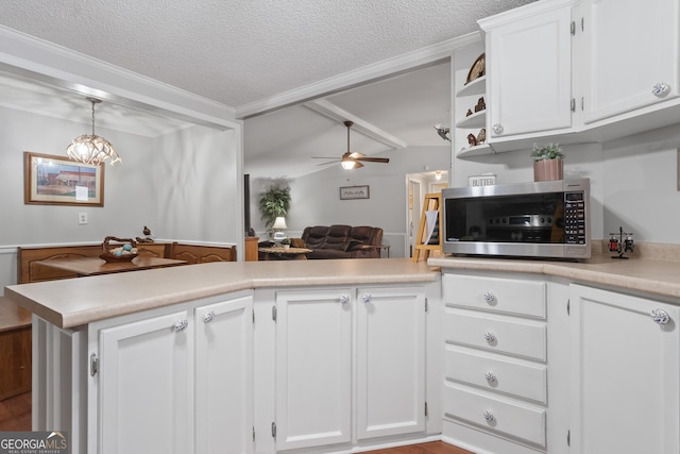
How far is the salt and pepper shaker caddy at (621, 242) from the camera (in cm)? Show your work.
Opposite edges: (620, 226), (620, 259)
Physical span ≈ 15.3 cm
Span in the image = 259 - 226 = 33 px
Focal length ≈ 350 px
Distance = focal length · physical span / span in the image = 350 · 15.3 / 33 = 162.3 cm
